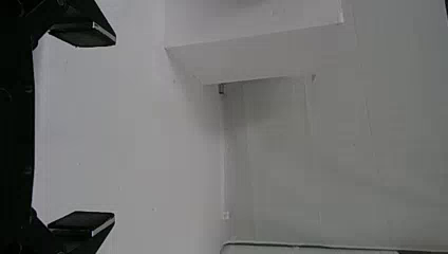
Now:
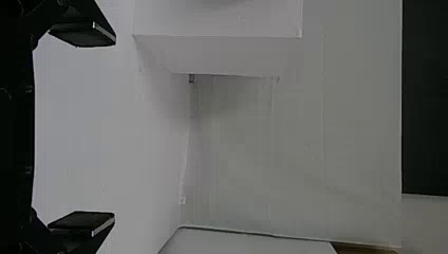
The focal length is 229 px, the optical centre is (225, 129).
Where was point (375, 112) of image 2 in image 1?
[428, 99]
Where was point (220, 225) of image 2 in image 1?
[268, 239]
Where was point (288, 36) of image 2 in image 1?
[329, 23]
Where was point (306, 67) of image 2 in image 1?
[340, 60]
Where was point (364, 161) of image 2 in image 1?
[423, 154]
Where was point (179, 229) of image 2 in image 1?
[224, 246]
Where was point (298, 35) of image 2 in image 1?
[339, 19]
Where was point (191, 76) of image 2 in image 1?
[221, 87]
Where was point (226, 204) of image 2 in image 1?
[272, 215]
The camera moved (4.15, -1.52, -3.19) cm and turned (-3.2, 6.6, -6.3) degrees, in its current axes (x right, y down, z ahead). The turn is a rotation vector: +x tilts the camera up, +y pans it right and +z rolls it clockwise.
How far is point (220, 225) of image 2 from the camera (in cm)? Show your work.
Match in image 1: (268, 239)
Lens distortion: small
Corrected for the turn = (268, 239) rotated by (3.2, -6.6, 6.3) degrees = (229, 225)
Disparity in x = 229 - 220 = 9 px, too small to triangulate
Depth by eye ≈ 101.2 cm
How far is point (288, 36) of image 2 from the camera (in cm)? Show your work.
Match in image 1: (329, 23)
Lens distortion: small
Corrected for the turn = (329, 23) rotated by (3.2, -6.6, 6.3) degrees = (312, 23)
Disparity in x = 312 - 288 = 24 px
Pixels from centre = 312 - 225 = 87 px
Depth = (focal length * move right - pixels from centre * move ahead) / disparity = (229 * 4.15 - 87 * (-3.19)) / 24 = (950.35 - (-277.53)) / 24 = 1227.88 / 24 = 51.2 cm
